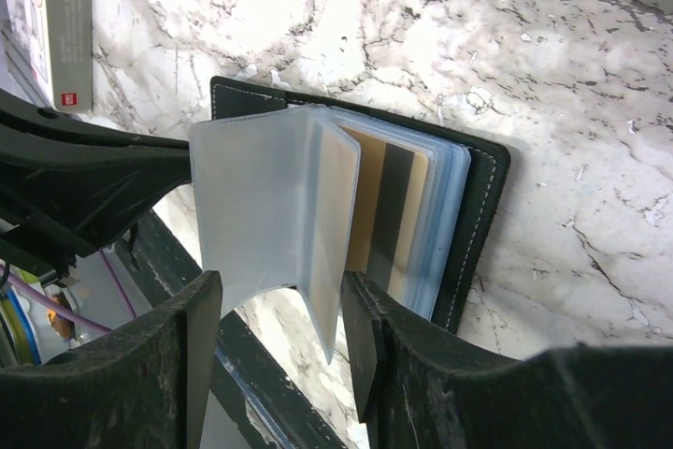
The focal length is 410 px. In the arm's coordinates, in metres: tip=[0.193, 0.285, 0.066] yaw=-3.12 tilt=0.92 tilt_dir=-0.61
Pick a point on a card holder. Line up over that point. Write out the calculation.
Card holder: pixel (241, 98)
Spot straight below the gripper: (337, 252)
Gap right in the picture ≈ -0.077 m
Gap up in the picture ≈ 0.057 m
Picture right, in the arm's axes = (cos(yaw), sin(yaw)) = (cos(-3.12), sin(-3.12)) = (-1.000, -0.022)
Picture up, in the arm's axes = (-sin(yaw), cos(yaw)) = (0.022, -1.000)
Move = gap right × picture right + gap up × picture up = -0.077 × (-1.000, -0.022) + 0.057 × (0.022, -1.000) = (0.078, -0.055) m
New position = tip + move = (0.193, 0.285) + (0.078, -0.055) = (0.271, 0.230) m
Length of the move = √(0.078² + (-0.055)²) = 0.095 m
Lined up already (within 0.02 m)? 0.095 ≥ 0.02, so no
